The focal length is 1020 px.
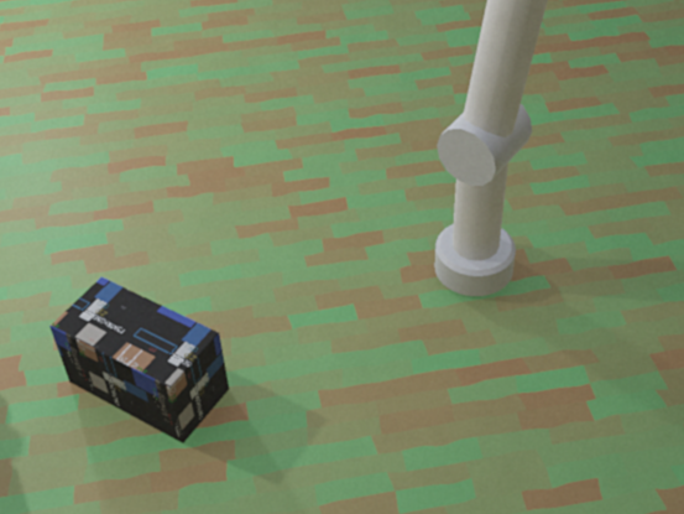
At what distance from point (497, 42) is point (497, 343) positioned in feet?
0.920

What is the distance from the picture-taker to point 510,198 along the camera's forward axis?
104.4 centimetres

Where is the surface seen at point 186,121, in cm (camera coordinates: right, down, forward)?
(-17.7, -15.3, 115.2)

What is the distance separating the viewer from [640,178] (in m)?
1.059

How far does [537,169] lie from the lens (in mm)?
1075

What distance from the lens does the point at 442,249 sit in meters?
0.946

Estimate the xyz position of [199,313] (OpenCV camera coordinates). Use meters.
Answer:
(-0.132, 0.053, 0.947)

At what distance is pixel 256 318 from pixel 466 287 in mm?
196

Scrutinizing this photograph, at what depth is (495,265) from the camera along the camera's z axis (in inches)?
36.60

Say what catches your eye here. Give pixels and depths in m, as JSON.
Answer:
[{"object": "box", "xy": [141, 358], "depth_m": 0.813}]

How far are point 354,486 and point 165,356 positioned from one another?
0.600 feet

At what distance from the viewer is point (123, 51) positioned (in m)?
1.256

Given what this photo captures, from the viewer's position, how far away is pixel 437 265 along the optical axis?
95.7 centimetres

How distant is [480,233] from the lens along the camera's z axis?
2.985 feet
